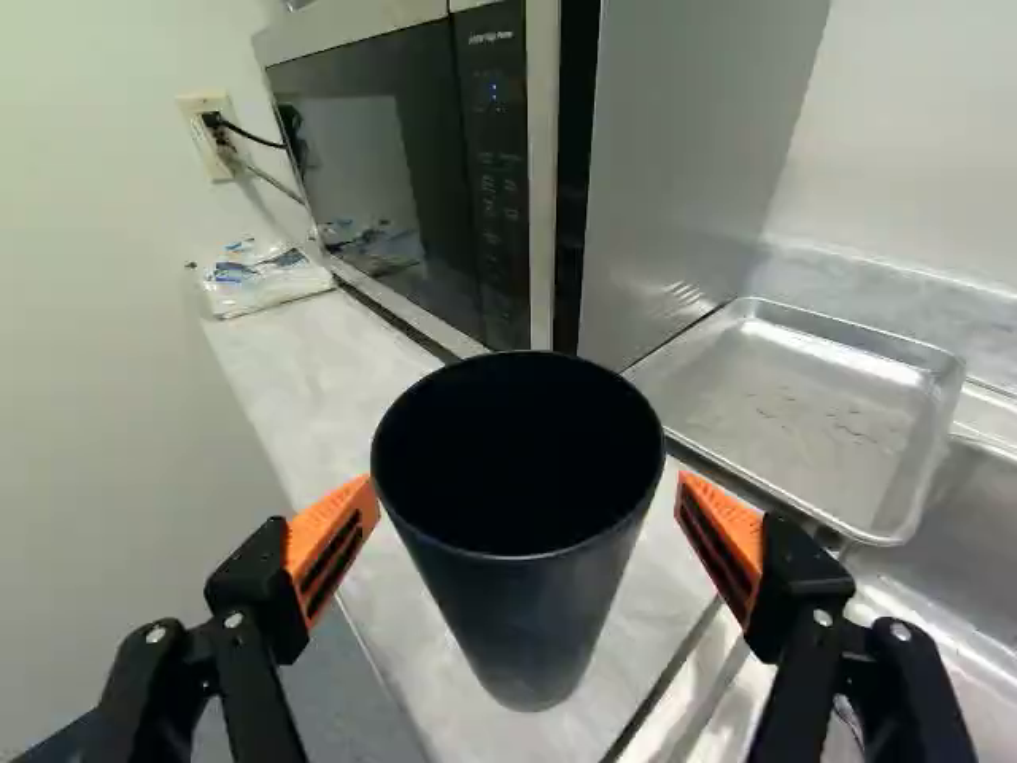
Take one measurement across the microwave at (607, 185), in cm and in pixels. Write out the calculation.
Actual size ≈ 59.8 cm
Edges: (301, 185), (774, 185)
Size in the image = 774 − 301 = 473 px
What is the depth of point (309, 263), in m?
0.64
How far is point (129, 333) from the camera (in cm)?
58.0
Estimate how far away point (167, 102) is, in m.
0.50
